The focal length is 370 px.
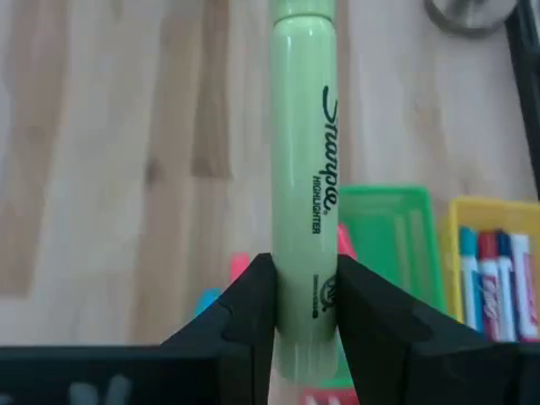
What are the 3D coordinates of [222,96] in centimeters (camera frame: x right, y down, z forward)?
(-5.0, -11.0, 37.8)

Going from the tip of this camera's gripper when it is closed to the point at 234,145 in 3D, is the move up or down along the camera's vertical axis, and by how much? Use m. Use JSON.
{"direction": "up", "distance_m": 0.076}

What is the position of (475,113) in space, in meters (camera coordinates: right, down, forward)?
(0.225, -0.098, 0.399)

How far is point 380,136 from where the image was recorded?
0.382 meters

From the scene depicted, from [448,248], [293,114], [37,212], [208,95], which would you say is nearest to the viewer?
[293,114]

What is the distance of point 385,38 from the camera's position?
1.363 feet

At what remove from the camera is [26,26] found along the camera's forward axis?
38.0 cm

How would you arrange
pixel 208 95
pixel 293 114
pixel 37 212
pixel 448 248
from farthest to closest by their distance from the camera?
pixel 208 95
pixel 37 212
pixel 448 248
pixel 293 114

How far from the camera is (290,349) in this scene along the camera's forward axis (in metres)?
0.095

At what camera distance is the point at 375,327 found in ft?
0.238

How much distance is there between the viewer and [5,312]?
30.8cm

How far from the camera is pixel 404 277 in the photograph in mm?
335

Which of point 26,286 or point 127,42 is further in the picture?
point 127,42

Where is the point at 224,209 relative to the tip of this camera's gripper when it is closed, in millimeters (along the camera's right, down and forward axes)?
(-54, -12, 238)

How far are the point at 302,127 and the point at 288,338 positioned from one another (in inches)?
2.12

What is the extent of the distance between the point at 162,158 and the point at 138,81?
3.50 inches

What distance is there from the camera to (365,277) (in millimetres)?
88

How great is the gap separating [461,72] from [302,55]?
404mm

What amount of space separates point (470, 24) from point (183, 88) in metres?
0.326

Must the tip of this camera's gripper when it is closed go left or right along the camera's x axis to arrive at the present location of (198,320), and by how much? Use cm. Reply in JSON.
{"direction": "left", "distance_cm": 2.3}

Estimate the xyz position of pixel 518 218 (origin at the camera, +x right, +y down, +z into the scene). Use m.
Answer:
(0.226, 0.015, 0.330)

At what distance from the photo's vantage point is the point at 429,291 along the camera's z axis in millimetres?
301

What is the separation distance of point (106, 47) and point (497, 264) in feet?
1.460

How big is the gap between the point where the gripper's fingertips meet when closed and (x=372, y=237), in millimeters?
257

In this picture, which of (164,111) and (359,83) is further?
(359,83)

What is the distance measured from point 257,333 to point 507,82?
0.471m

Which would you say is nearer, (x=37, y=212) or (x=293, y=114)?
(x=293, y=114)
